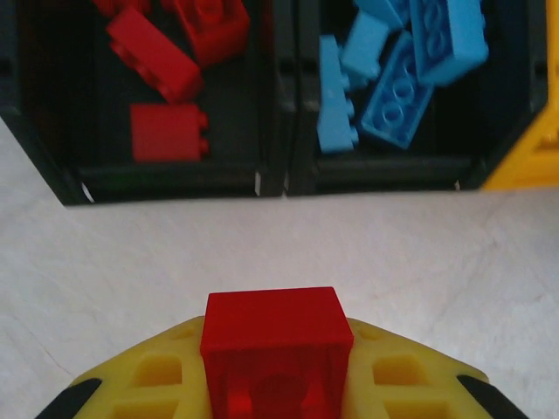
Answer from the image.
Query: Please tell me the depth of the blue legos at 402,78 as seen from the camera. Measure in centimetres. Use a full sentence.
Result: The camera is separated from the blue legos at 402,78 by 21.1 centimetres.
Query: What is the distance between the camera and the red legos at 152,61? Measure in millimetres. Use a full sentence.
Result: The distance between the lens and the red legos at 152,61 is 186 millimetres.
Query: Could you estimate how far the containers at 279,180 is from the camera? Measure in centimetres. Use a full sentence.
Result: Measured from the camera, the containers at 279,180 is 18.3 centimetres away.
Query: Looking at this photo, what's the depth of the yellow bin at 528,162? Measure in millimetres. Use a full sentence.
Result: From the viewpoint of this photo, the yellow bin at 528,162 is 200 millimetres away.
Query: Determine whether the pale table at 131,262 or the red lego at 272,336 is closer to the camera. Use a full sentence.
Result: Of the pale table at 131,262 and the red lego at 272,336, the camera is closer to the red lego.
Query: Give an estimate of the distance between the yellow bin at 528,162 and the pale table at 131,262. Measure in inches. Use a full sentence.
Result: Between the yellow bin at 528,162 and the pale table at 131,262, the distance is 9.8 inches.
